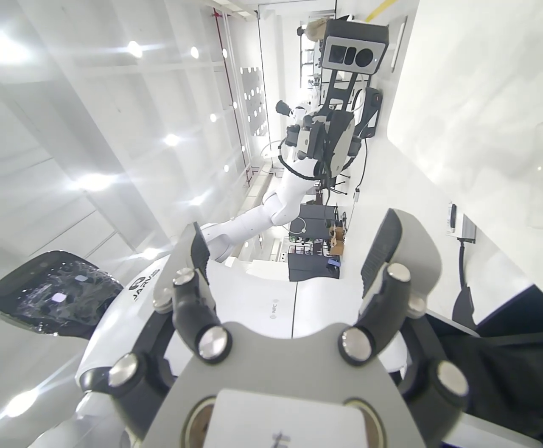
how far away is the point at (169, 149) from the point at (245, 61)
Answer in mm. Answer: 4459
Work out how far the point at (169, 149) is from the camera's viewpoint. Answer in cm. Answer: 488.8
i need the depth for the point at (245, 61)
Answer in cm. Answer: 675.8
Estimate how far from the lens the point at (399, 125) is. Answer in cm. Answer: 52.8
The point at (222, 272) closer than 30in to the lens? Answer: Yes.
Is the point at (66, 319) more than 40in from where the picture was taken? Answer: No.
